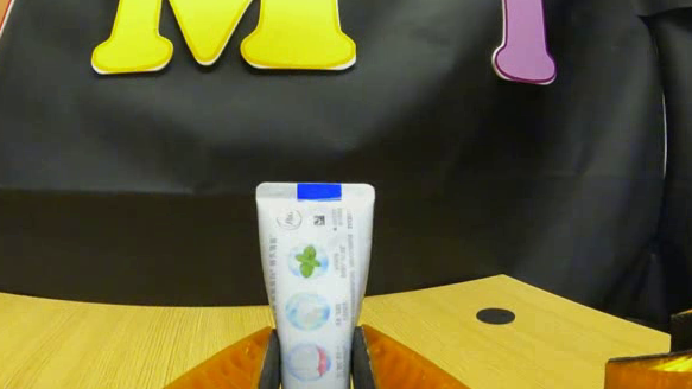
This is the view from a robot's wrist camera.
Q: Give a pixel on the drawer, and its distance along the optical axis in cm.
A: drawer not found
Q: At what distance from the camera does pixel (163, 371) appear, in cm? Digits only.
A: 26.9
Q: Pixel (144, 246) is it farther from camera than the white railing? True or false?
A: no white railing visible
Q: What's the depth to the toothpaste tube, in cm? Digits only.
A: 12.1
